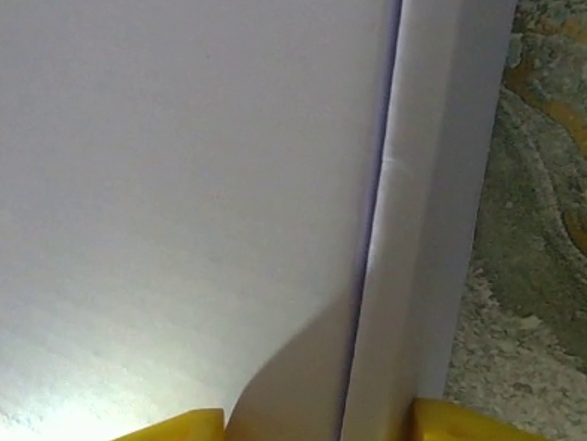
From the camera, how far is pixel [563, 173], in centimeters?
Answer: Maybe 9.6 cm.
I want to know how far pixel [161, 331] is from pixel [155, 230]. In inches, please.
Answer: They're about 0.9 in apart.
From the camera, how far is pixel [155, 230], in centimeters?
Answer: Its depth is about 12.3 cm.
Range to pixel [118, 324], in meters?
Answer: Maybe 0.132 m.
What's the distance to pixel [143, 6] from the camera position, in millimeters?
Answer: It's 119 mm away.
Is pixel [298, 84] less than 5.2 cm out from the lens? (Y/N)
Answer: N.
